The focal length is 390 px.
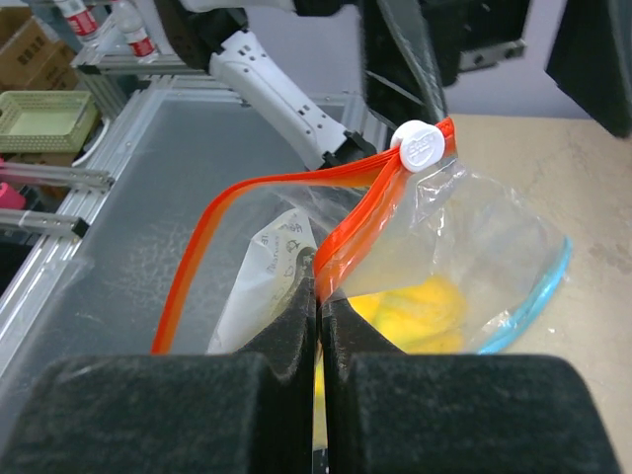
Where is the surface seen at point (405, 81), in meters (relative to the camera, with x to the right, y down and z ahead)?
(0.043, -0.084, 0.201)

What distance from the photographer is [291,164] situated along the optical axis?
720 millimetres

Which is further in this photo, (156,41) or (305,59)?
(156,41)

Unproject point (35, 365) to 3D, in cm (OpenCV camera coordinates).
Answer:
(-43.5, 18.7, 57.9)

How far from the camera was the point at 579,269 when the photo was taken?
1.797 feet

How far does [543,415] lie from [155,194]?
0.780 meters

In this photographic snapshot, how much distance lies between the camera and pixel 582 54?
0.203 m

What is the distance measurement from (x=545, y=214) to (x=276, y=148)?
48.0 cm

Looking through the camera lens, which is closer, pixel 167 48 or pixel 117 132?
pixel 117 132

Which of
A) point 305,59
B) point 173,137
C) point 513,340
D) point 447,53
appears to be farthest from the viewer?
point 173,137

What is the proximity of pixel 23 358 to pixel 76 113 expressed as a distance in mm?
1009

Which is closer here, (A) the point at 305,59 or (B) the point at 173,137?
(A) the point at 305,59

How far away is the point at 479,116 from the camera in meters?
0.729

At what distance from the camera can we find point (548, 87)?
0.689 metres

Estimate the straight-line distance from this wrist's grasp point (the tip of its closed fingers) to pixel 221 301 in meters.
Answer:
0.474

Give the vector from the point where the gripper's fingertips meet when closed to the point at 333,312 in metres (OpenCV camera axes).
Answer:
(0.004, 0.003, -0.047)

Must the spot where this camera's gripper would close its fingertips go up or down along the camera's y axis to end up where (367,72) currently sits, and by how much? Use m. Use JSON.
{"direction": "up", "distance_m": 0.112}

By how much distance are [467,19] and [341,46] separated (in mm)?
559

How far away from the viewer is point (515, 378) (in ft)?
0.108

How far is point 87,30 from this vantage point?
1.161 meters

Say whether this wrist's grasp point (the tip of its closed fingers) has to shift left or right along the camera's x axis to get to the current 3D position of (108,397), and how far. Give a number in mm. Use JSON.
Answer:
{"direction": "left", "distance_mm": 17}

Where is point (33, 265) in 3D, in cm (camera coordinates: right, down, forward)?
(-51.2, 4.0, 67.7)

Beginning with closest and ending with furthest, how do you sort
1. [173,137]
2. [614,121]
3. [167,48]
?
[614,121], [173,137], [167,48]

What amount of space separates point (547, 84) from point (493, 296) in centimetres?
41.9

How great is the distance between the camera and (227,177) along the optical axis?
0.725 m

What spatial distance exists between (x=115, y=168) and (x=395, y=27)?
2.470 ft

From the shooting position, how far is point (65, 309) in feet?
2.044
